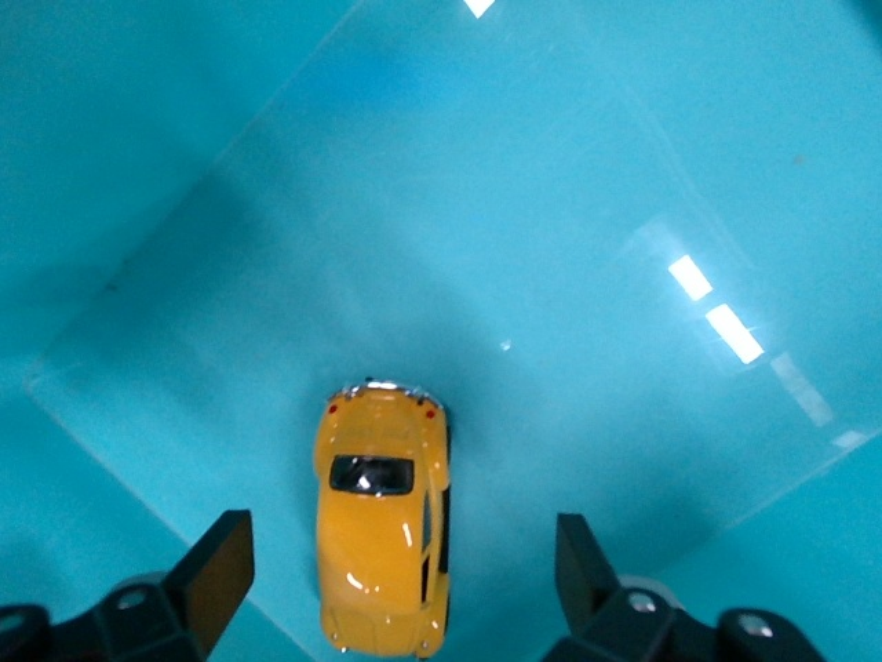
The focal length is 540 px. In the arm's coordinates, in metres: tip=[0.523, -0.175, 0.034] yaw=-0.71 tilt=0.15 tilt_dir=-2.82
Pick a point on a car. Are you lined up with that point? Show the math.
Car: pixel (381, 461)
Where the gripper would land: (410, 522)
Gap right in the image: about -0.008 m
Gap up in the image: about 0.019 m
Image right, in the arm's axes = (cos(yaw), sin(yaw)) = (cos(-0.71), sin(-0.71)) = (0.758, -0.652)
Image up, in the arm's axes = (-sin(yaw), cos(yaw)) = (0.652, 0.758)
Move = gap right * image right + gap up * image up = -0.008 * (0.758, -0.652) + 0.019 * (0.652, 0.758) = (0.006, 0.020) m
New position = tip + move = (0.523, -0.175) + (0.006, 0.020) = (0.529, -0.155) m
Length of the move = sqrt(0.006^2 + 0.020^2) = 0.021 m
Lined up (within 0.02 m)? 0.021 >= 0.02, so no
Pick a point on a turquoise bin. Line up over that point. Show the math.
Turquoise bin: pixel (586, 219)
Where the gripper would land: (410, 522)
Gap right in the image: about 0.055 m
Gap up in the image: about 0.091 m
Image right, in the arm's axes = (cos(yaw), sin(yaw)) = (cos(-0.71), sin(-0.71)) = (0.758, -0.652)
Image up, in the arm's axes = (-sin(yaw), cos(yaw)) = (0.652, 0.758)
Move = gap right * image right + gap up * image up = 0.055 * (0.758, -0.652) + 0.091 * (0.652, 0.758) = (0.101, 0.033) m
New position = tip + move = (0.523, -0.175) + (0.101, 0.033) = (0.624, -0.142) m
Length of the move = sqrt(0.101^2 + 0.033^2) = 0.106 m
Lined up to begin with (within 0.02 m)? 0.106 >= 0.02, so no
